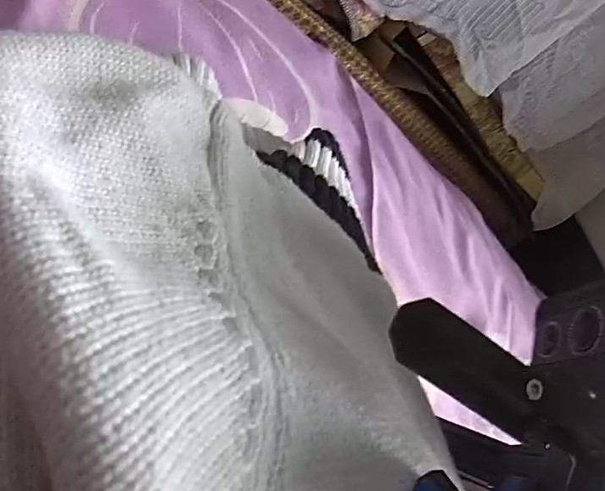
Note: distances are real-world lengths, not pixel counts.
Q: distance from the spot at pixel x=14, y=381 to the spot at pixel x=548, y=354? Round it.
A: about 24 centimetres
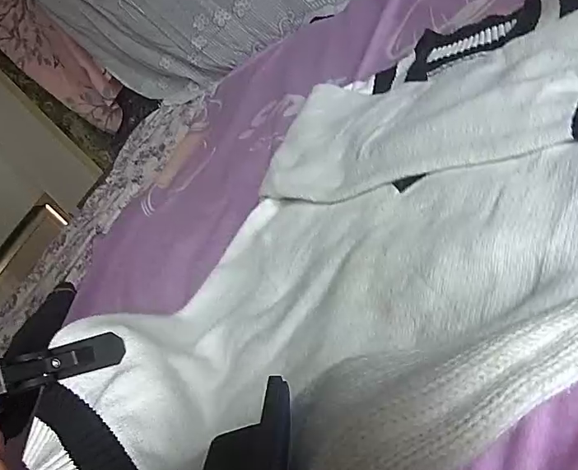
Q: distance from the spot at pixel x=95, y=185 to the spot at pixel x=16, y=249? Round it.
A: about 40 centimetres
